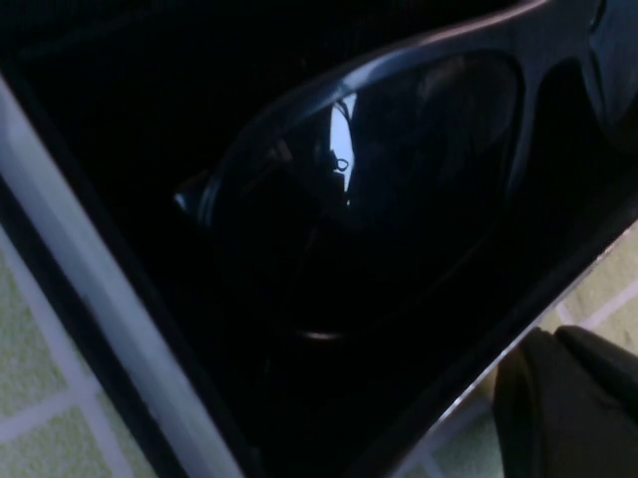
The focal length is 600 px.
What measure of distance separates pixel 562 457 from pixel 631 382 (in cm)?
2.6

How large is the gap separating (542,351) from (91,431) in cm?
7.3

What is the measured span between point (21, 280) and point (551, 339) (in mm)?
88

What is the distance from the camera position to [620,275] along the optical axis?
141mm

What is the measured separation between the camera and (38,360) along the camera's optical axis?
0.092 m

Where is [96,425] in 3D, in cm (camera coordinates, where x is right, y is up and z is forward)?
(-3.4, -2.8, 9.4)

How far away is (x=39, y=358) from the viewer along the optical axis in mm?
93

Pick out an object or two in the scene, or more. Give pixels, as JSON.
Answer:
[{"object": "case walls", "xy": [91, 300]}]

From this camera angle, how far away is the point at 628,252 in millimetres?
143

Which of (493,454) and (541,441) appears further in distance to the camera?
(493,454)

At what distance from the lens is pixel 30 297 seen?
0.094 meters

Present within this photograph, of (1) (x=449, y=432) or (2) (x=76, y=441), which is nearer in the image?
(2) (x=76, y=441)

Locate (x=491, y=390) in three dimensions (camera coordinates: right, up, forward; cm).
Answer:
(3.5, -2.8, 11.9)

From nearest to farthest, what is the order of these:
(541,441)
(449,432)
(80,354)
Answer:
(541,441), (80,354), (449,432)

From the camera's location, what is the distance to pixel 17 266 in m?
0.093

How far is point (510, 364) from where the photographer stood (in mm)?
104

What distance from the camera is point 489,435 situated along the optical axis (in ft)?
0.394

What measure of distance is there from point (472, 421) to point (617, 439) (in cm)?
4.6
